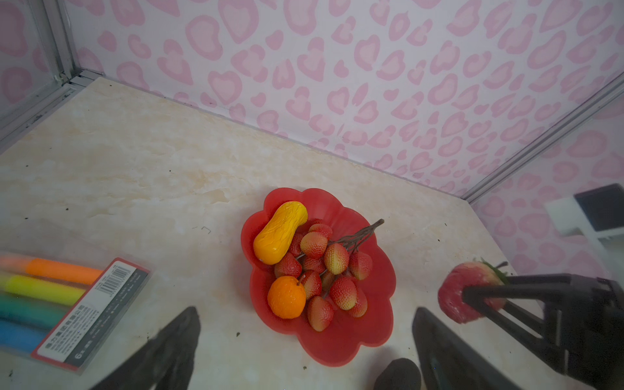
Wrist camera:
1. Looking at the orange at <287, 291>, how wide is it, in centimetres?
It's about 4.7 centimetres across.
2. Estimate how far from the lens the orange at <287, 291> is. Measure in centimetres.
Maybe 26.8 centimetres.
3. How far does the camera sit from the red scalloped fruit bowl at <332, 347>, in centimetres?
It's roughly 26.5 centimetres from the lens.
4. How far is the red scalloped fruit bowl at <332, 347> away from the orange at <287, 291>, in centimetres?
Close to 8.3 centimetres.
